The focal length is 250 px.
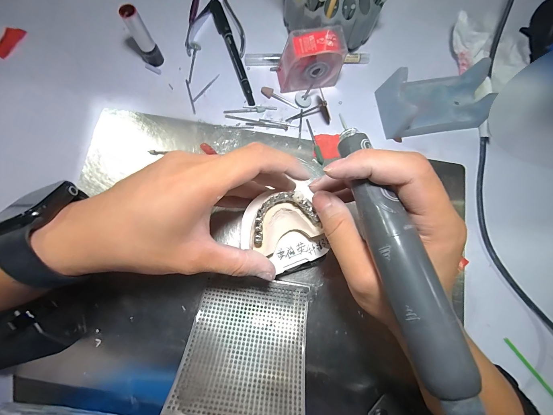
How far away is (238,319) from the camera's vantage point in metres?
0.220

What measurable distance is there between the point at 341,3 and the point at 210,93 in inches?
6.26

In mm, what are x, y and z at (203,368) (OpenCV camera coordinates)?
(-57, 126, 194)

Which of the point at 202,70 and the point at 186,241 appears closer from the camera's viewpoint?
the point at 186,241

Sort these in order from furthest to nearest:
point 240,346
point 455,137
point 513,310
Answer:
point 455,137
point 513,310
point 240,346

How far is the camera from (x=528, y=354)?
238mm

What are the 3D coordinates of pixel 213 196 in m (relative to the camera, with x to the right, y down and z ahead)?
(-0.039, -0.007, 0.152)

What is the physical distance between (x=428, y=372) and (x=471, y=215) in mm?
205

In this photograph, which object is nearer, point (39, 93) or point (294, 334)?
point (294, 334)

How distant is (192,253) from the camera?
159 millimetres

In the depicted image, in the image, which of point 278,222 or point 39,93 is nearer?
point 278,222

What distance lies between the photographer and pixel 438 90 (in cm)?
27.6

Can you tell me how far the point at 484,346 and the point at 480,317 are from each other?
0.027 metres

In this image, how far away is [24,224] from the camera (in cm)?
13.8

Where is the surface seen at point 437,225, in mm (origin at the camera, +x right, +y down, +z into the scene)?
(89, 10, 137)

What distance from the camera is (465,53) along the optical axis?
273 mm

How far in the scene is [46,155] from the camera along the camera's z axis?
1.056 feet

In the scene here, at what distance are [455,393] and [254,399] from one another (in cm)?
13.3

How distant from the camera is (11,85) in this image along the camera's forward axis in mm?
287

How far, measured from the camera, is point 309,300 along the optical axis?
236mm

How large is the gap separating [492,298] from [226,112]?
0.331 meters

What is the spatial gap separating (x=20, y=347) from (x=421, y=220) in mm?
290

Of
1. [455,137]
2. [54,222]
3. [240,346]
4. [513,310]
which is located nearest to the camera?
[54,222]
